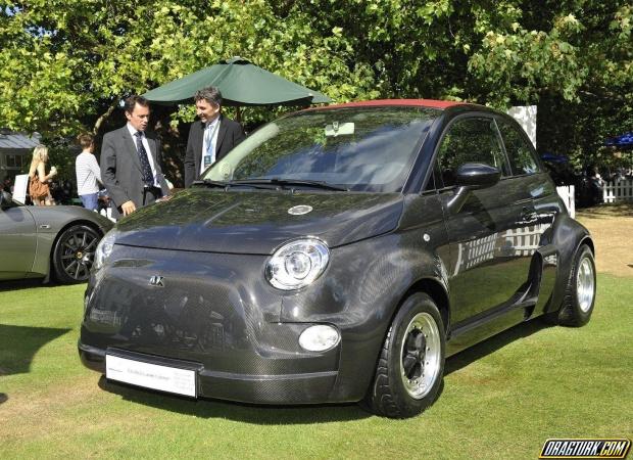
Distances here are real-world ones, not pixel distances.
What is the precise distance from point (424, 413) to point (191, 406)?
1.29 metres

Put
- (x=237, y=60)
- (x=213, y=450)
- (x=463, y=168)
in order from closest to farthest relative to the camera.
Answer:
(x=213, y=450), (x=463, y=168), (x=237, y=60)

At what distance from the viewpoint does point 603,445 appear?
3676 mm

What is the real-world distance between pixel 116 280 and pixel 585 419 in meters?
2.54

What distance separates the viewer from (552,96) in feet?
64.3

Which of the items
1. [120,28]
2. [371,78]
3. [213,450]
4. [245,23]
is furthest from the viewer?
[120,28]

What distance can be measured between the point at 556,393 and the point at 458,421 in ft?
2.68

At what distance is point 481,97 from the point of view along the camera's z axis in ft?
57.4

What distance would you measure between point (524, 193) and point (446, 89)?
12466mm

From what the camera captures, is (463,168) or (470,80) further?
(470,80)

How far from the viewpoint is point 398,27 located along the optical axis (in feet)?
47.5

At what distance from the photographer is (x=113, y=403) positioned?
440 cm

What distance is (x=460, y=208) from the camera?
181 inches

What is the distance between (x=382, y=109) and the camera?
5.12 meters

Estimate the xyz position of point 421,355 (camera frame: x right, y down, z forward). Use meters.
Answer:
(0.57, 0.68, 4.19)

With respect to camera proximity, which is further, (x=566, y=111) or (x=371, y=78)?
(x=566, y=111)

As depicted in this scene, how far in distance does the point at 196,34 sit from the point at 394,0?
3.63 meters

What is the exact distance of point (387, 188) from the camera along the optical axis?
4.32m

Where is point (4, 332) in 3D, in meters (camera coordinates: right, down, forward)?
(-2.57, 0.84, 6.34)

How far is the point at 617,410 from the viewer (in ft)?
13.7

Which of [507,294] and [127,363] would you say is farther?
[507,294]

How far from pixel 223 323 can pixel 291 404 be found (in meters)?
0.51

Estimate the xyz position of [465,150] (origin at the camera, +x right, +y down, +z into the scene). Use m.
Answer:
(0.96, -0.51, 4.99)
